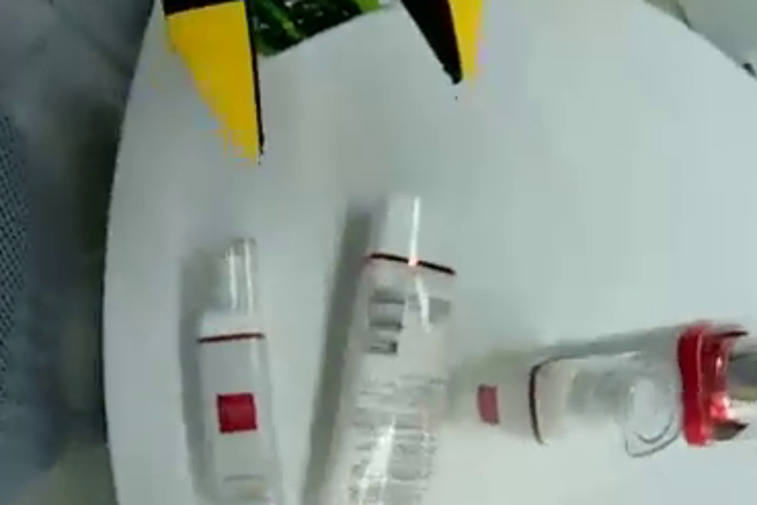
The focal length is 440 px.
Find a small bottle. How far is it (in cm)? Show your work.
Location: (241, 458)
Endpoints: (200, 390), (270, 383)
Apparent span = sqrt((270 - 200)^2 + (390 - 383)^2) = 70 px
Physical span ≈ 2.8 cm
Depth = focal length * physical span / apparent span = 440 * 2.8 / 70 = 17.6 cm
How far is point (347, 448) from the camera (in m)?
0.177
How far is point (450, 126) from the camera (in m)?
0.233
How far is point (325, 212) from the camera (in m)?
0.209
